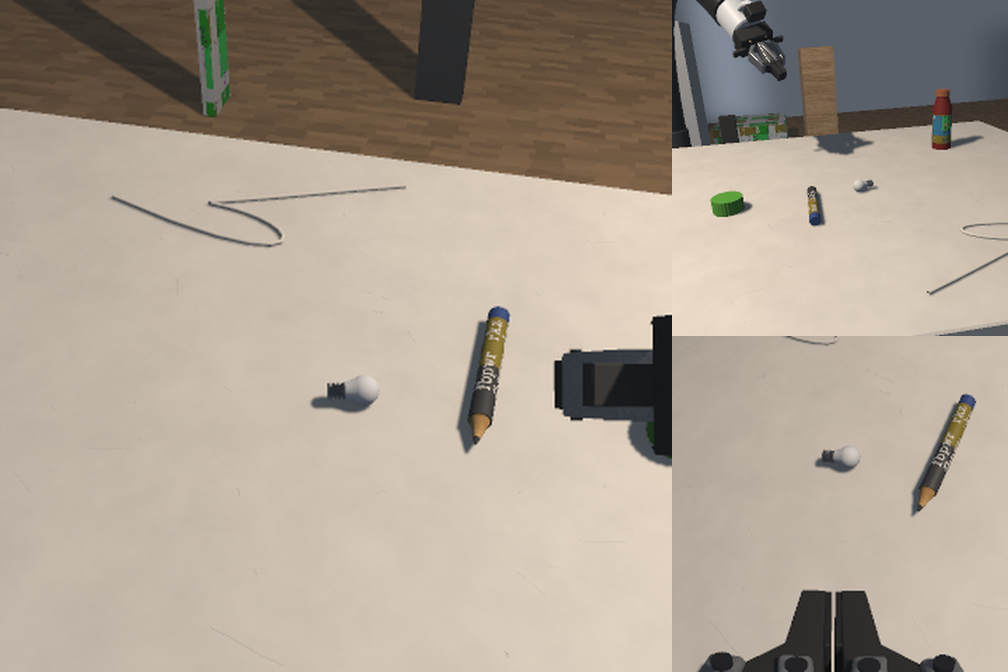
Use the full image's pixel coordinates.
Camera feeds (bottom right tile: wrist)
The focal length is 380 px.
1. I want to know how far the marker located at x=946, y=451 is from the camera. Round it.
Roughly 33 cm.
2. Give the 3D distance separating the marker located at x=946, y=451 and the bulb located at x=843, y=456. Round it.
Roughly 9 cm.
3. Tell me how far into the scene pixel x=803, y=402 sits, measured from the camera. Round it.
Roughly 42 cm.
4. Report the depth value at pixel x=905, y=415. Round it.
Roughly 38 cm.
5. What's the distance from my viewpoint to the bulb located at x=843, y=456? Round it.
Roughly 35 cm.
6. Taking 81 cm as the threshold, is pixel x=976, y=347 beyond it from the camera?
No.
